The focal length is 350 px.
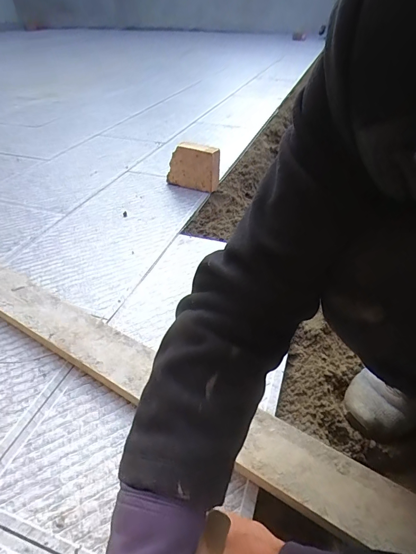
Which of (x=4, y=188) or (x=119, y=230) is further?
(x=4, y=188)

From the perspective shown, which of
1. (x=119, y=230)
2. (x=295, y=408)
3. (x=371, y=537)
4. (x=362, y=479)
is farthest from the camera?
(x=119, y=230)

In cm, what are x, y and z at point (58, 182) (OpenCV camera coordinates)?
(-45.1, -28.5, 106.5)

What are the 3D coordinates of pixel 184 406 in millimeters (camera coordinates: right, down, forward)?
(-17, 96, 262)

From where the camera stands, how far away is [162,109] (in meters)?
1.736

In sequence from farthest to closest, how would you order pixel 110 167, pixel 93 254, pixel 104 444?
pixel 110 167, pixel 93 254, pixel 104 444

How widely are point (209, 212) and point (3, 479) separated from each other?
2.358ft

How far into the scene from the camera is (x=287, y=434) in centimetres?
42.0

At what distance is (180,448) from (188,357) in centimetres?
6.6

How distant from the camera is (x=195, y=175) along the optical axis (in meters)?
1.005

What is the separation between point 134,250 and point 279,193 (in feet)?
1.811

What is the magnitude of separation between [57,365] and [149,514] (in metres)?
0.366

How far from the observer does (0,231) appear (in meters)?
0.844

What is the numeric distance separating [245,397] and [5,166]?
1.225 m

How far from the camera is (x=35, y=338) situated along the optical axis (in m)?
0.557

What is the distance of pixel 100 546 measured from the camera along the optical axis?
357 millimetres

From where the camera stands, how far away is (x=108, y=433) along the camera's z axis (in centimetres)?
45.0

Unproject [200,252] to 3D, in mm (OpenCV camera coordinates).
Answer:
(-17, -54, 786)

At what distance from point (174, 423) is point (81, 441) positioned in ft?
0.829

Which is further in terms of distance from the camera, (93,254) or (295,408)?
(93,254)

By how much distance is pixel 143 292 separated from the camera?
0.666 m

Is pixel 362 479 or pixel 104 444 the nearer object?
pixel 362 479

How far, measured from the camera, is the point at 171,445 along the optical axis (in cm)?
24.6
